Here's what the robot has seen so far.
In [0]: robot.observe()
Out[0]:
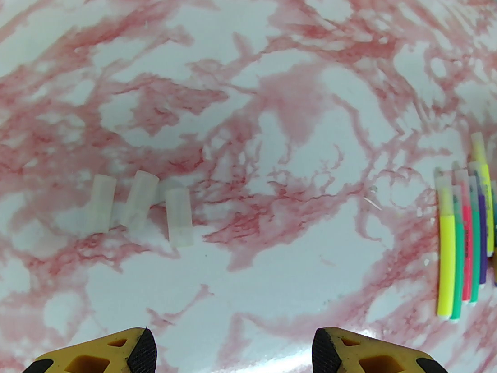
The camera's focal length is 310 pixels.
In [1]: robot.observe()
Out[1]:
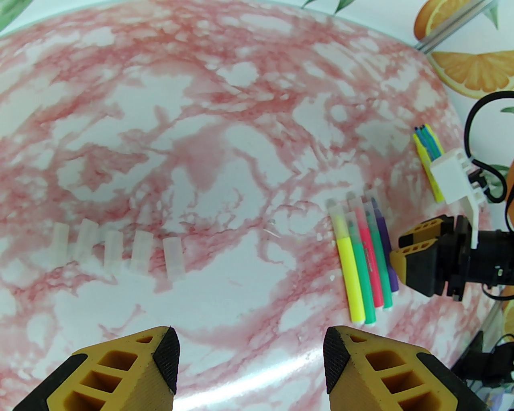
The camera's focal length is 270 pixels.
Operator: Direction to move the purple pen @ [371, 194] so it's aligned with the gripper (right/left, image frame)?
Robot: left
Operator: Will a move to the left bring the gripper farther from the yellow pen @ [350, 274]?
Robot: yes
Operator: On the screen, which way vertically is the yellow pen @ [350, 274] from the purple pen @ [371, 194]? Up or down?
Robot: down
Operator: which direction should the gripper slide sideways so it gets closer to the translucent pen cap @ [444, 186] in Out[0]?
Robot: right
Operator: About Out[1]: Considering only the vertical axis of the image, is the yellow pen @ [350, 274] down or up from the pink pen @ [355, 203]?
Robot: down
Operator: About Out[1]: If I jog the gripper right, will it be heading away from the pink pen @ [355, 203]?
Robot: no
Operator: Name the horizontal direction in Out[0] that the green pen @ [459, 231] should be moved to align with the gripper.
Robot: left
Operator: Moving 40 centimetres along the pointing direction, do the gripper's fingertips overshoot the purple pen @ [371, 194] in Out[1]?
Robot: yes
